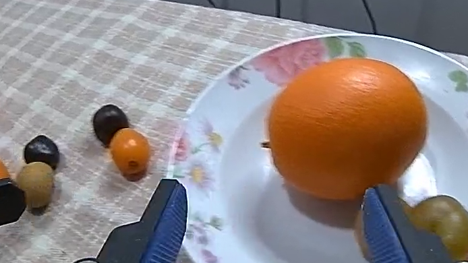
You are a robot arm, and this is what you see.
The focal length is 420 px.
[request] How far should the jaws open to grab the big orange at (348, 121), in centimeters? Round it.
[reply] Approximately 7 centimeters.
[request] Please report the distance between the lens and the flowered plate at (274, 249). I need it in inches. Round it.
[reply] Approximately 7 inches.
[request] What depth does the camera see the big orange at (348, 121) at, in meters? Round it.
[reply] Approximately 0.17 meters.
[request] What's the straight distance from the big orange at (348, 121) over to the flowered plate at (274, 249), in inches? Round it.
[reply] Approximately 3 inches.
